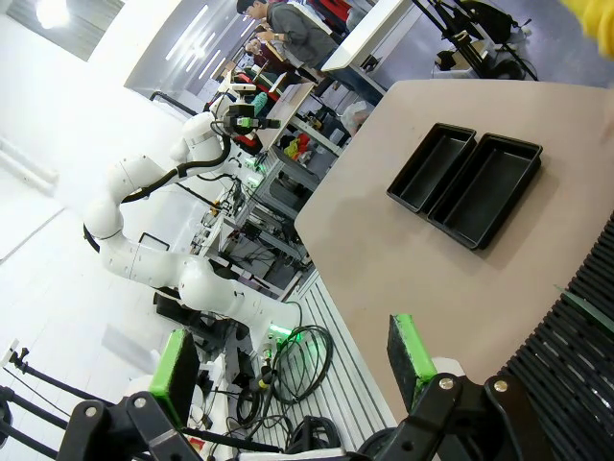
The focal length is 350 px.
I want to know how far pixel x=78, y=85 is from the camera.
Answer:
The distance between the lens and pixel x=78, y=85 is 124.0 in.
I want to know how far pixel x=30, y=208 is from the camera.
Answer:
The distance between the lens and pixel x=30, y=208 is 119.4 in.
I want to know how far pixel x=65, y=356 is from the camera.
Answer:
The distance between the lens and pixel x=65, y=356 is 84.6 in.
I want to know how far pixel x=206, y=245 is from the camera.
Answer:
The distance between the lens and pixel x=206, y=245 is 99.4 in.
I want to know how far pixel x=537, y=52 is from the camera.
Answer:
The distance between the lens and pixel x=537, y=52 is 65.2 in.
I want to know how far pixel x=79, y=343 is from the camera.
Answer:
The distance between the lens and pixel x=79, y=343 is 92.7 in.
